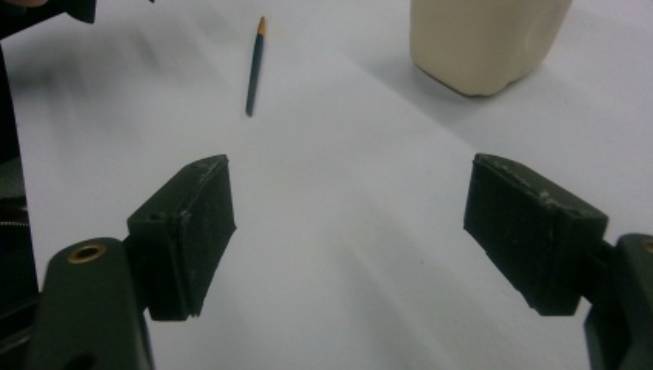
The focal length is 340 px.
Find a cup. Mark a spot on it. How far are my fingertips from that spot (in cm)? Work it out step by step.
Where the fingertips would meet: at (352, 204), depth ≈ 11.2 cm
Cup: at (485, 42), depth ≈ 20.2 cm
Ahead = object depth − fingertip depth = 20.2 − 11.2 = 9.0 cm
Right of the fingertips ≈ 8.8 cm
Down from the fingertips ≈ -9.3 cm
Total distance = √(ahead² + right² + down²) = √(9.0² + 8.8² + (-9.3)²) = 15.7 cm
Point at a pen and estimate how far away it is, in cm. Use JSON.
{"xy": [256, 65], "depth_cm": 30.0}
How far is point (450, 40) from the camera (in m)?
0.22
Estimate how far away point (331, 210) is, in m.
0.20
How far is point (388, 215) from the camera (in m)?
0.20
